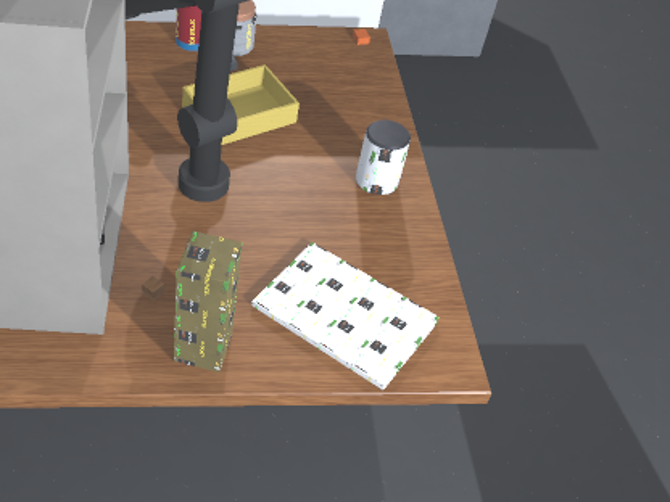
Which one is deeper in the image, the book at column 347, row 314 or the box at column 205, row 300?
a: the book
b: the box
a

Which one is deeper in the image, the surface at column 110, row 152 or the can at column 382, row 156?
a: the can at column 382, row 156
b: the surface at column 110, row 152
a

Which one is deeper in the image, the surface at column 554, row 298 or the surface at column 55, row 309?
a: the surface at column 55, row 309
b: the surface at column 554, row 298
b

Which one is deeper in the image, the surface at column 661, row 372 or the surface at column 186, row 356?
a: the surface at column 186, row 356
b: the surface at column 661, row 372
b

Q: distance between the box at column 205, row 300 and the book at column 347, row 314?
a: 0.5 metres
b: 0.1 metres
c: 0.2 metres
d: 0.3 metres
d

